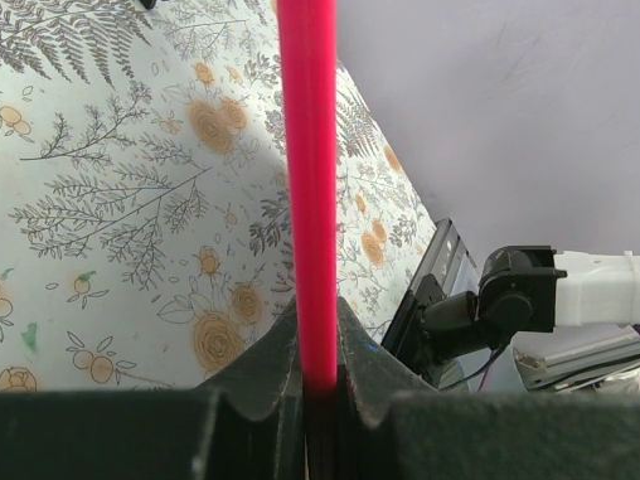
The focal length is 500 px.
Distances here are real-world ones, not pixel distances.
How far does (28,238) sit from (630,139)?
0.716 meters

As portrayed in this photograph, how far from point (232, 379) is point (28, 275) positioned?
0.183 m

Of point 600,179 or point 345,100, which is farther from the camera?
point 600,179

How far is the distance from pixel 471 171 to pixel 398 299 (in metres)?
0.313

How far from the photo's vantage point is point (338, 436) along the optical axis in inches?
3.68

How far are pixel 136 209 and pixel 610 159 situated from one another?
25.50 inches

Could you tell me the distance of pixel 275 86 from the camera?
0.497m

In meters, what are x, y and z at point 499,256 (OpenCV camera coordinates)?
(0.181, 0.016, 0.493)

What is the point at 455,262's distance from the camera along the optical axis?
72.3cm

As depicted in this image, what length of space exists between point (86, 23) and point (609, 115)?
0.637 meters

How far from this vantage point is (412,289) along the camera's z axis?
55.7 cm

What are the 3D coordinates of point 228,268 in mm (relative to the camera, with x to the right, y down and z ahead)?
(-61, 19, 332)

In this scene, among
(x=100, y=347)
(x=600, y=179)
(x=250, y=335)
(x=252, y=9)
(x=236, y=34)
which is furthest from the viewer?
(x=600, y=179)

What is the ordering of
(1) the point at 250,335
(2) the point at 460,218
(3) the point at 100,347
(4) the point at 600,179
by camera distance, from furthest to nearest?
1. (2) the point at 460,218
2. (4) the point at 600,179
3. (1) the point at 250,335
4. (3) the point at 100,347

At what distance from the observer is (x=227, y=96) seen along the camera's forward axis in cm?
41.8

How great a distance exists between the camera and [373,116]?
0.757m

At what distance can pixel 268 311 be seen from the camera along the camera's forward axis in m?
0.346

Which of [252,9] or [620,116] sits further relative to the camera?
[620,116]

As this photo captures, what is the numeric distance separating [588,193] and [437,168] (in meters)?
0.219

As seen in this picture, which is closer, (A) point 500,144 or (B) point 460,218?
(A) point 500,144

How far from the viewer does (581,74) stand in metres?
0.646

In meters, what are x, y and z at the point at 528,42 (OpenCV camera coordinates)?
(0.278, -0.263, 0.652)

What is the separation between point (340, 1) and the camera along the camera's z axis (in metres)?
0.711
